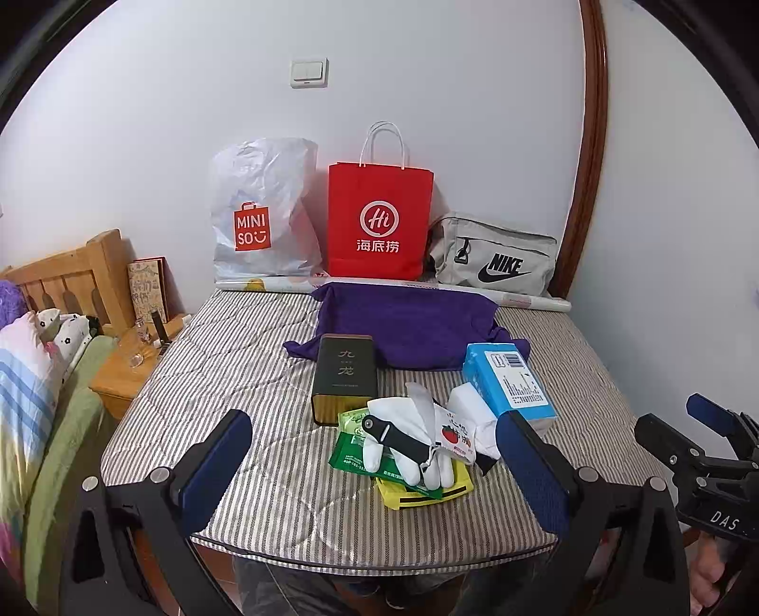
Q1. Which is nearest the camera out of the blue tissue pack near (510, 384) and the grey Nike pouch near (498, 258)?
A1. The blue tissue pack.

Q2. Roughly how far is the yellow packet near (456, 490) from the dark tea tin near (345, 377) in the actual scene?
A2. 18.8 cm.

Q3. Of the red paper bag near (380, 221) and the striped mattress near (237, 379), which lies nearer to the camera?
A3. The striped mattress.

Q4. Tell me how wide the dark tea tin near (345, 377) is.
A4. 7.9 cm.

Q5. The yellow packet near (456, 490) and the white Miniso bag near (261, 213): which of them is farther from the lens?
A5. The white Miniso bag.

